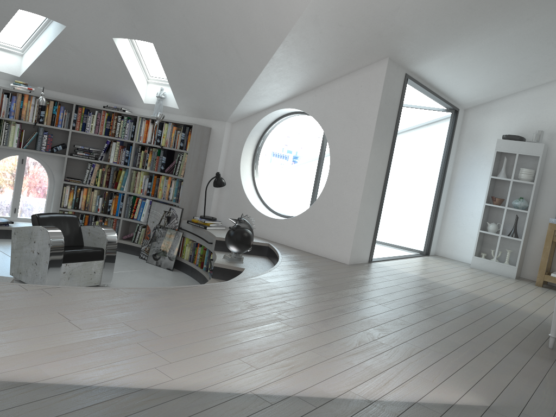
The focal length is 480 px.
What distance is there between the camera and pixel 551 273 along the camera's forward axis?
661 centimetres

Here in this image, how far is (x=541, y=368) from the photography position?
126 inches

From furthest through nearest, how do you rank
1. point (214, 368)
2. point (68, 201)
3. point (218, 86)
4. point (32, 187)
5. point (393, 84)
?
point (32, 187)
point (68, 201)
point (218, 86)
point (393, 84)
point (214, 368)

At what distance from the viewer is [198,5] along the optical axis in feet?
16.4

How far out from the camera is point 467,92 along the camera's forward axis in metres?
7.13

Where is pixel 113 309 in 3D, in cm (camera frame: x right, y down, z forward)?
(-97, 68, 283)

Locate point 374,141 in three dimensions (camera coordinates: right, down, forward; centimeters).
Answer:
(113, -61, 563)

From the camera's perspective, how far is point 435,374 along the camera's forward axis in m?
2.74

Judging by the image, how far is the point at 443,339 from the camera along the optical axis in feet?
11.2

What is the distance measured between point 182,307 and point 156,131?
4.44 meters

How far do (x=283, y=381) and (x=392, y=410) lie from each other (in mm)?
516

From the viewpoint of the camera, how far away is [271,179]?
88.0 feet

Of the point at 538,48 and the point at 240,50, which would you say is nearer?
the point at 240,50

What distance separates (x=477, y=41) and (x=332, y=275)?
10.3ft

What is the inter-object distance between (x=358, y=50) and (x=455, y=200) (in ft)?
12.4

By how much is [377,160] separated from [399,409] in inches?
152

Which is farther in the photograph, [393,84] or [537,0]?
[393,84]

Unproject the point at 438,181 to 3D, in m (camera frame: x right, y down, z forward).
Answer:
(2.56, -0.21, 7.67)

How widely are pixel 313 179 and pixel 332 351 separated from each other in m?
23.5

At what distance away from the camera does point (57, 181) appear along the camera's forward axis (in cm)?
726

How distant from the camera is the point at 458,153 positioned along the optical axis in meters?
7.96

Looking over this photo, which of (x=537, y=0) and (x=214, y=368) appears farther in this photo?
(x=537, y=0)

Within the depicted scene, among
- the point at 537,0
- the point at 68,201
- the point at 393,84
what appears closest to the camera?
the point at 537,0
